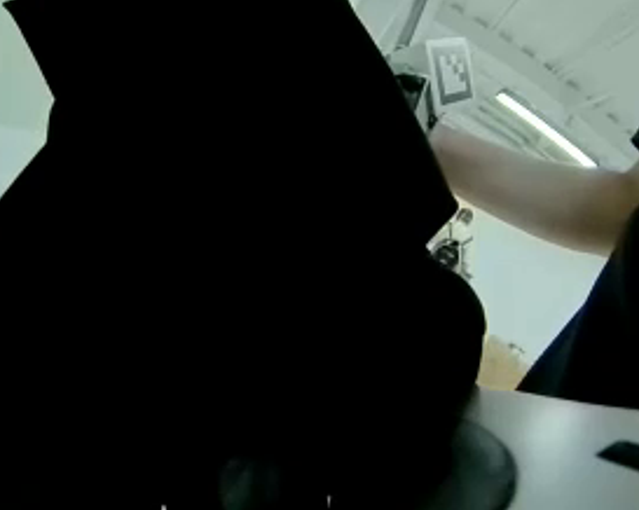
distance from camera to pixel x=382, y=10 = 1.90 m
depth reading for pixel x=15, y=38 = 0.31 m
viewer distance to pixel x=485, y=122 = 3.82 m
